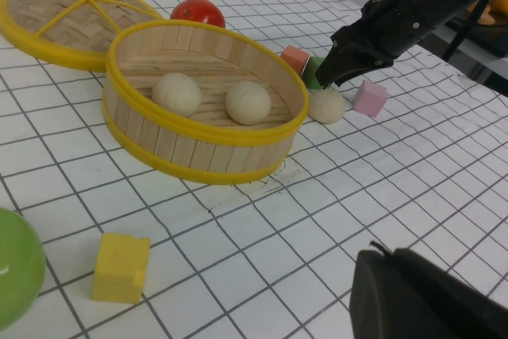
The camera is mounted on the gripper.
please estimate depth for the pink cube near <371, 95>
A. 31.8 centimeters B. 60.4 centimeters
B.

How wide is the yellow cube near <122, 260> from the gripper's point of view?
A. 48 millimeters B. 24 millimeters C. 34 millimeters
C.

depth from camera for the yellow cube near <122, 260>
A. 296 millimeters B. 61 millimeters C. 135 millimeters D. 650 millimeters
A.

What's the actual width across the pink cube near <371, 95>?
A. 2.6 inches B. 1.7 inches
B.

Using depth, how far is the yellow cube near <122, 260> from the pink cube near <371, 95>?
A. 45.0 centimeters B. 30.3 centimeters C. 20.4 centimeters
A.

